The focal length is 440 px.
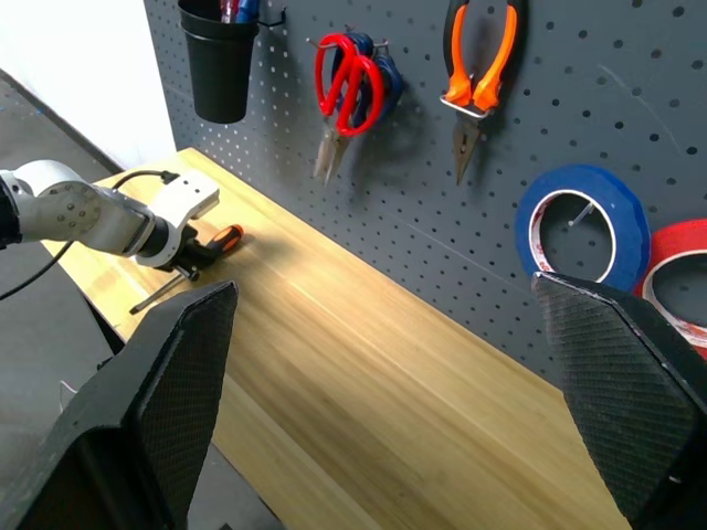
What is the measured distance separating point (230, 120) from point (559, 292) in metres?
0.497

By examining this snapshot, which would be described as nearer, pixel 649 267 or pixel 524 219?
pixel 649 267

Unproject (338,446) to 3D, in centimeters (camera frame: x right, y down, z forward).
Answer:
(-1.2, 18.0, 42.0)

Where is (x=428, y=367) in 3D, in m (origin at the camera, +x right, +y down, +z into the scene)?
(0.087, 0.120, 0.491)

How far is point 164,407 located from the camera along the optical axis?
0.213ft

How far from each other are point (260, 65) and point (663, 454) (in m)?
0.586

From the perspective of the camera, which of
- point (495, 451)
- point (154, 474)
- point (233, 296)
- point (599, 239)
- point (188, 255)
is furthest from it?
point (188, 255)

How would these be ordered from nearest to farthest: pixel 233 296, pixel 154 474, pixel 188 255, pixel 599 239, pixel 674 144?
pixel 154 474 < pixel 233 296 < pixel 674 144 < pixel 599 239 < pixel 188 255

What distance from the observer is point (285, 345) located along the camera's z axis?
1.643ft

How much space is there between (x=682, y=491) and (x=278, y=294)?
512mm

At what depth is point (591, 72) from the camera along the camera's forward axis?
1.021 ft

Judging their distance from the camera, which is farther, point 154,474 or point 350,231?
point 350,231

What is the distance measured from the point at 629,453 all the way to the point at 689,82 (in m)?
0.307

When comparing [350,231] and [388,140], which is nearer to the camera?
[388,140]

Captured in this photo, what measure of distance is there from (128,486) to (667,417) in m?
0.078

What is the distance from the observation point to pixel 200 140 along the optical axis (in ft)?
2.524

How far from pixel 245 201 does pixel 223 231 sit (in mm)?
110

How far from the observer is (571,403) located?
0.290ft

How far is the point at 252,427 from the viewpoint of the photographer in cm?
42.7

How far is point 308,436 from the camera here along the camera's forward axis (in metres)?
0.425

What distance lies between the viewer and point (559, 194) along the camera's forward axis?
345mm

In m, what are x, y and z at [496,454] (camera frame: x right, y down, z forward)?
(0.142, 0.190, 0.424)

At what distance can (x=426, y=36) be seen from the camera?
1.253 feet
